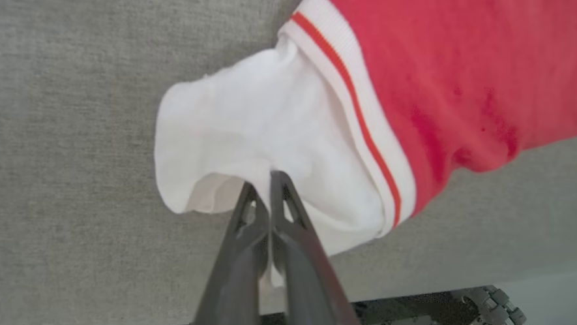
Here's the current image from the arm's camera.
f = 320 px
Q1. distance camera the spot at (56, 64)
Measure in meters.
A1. The camera sees the spot at (56, 64) at a depth of 0.102 meters.

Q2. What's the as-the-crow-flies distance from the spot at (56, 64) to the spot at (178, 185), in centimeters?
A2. Between the spot at (56, 64) and the spot at (178, 185), the distance is 5.8 centimeters.

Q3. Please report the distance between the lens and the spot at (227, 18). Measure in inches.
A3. The estimated depth of the spot at (227, 18) from the camera is 4.6 inches.

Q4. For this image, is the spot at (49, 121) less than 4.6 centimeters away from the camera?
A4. no

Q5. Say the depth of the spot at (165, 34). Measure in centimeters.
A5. The range from the camera to the spot at (165, 34) is 11.2 centimeters.

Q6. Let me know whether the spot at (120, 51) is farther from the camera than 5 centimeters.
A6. yes

